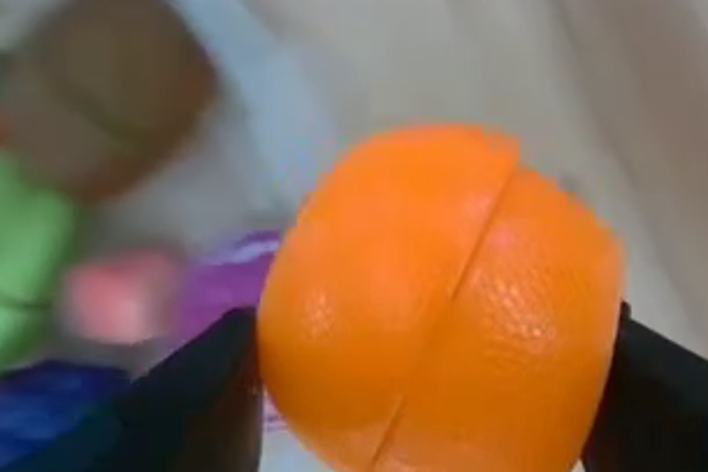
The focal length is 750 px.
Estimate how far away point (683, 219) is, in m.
0.213
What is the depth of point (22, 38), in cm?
18.9
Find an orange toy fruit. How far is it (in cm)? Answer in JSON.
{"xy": [444, 291], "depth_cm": 8.5}
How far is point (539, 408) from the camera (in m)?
0.085
